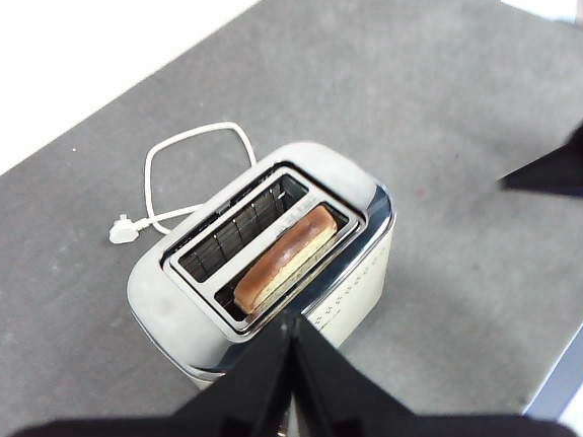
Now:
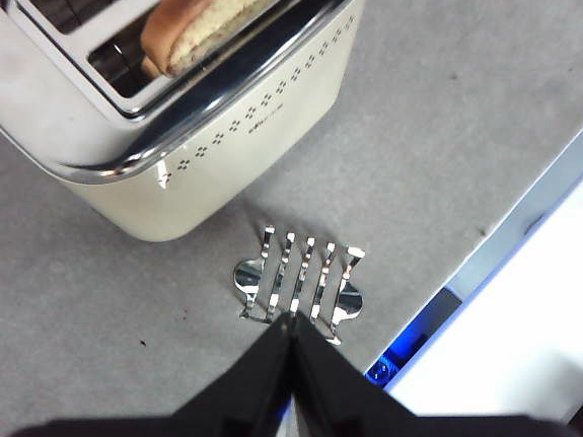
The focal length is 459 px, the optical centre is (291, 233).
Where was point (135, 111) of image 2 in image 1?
[244, 329]
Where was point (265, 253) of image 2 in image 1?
hidden
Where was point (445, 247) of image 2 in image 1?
hidden
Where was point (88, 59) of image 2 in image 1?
[214, 297]
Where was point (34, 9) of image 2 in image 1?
[181, 268]
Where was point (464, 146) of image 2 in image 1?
[495, 324]
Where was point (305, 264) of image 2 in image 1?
hidden
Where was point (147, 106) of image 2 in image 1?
[252, 325]
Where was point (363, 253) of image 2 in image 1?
hidden
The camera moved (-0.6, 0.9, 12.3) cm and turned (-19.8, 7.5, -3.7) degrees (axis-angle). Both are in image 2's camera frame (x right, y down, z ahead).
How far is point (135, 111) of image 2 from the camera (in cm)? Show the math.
In image 1: (244, 329)
Lens distortion: small
Corrected for the turn = (244, 329) rotated by (19.8, -7.5, 3.7) degrees = (181, 164)
Disparity in y = 164 − 111 = 53 px
Pixels from centre = 164 − 233 = -69 px
Depth = (focal length × move down − pixels from centre × move ahead) ÷ disparity = (459 × 0.9 − (-69) × 12.3) ÷ 53 = (413.1 − (-848.7)) ÷ 53 = 1261.8 ÷ 53 = 23.8 cm
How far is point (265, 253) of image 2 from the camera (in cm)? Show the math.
In image 1: hidden, so can't triangulate
Estimated depth ≈ 41.5 cm
